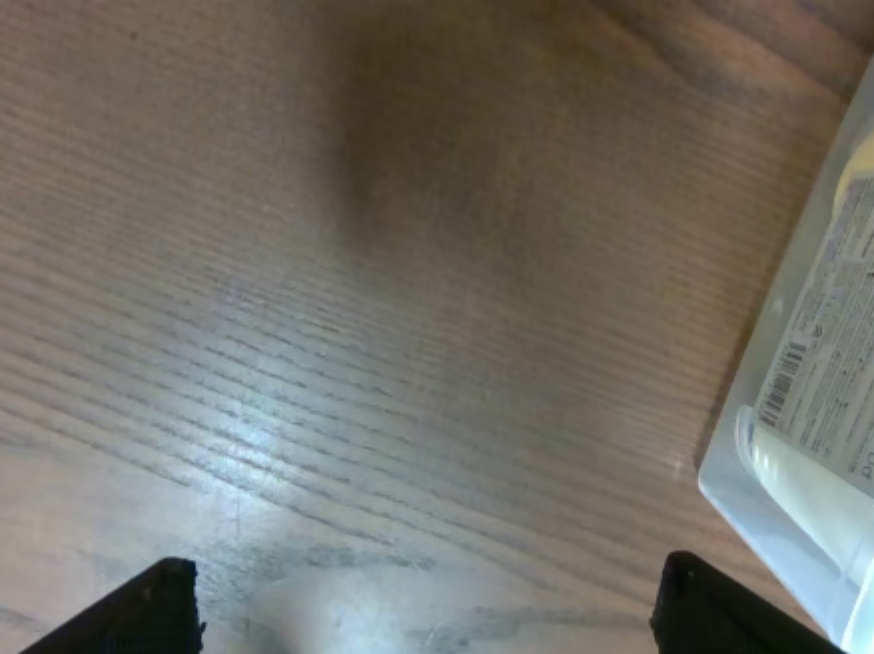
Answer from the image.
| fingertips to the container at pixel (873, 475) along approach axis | 0.051 m. |
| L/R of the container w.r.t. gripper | Right. |
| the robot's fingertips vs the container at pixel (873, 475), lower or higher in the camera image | Lower. |
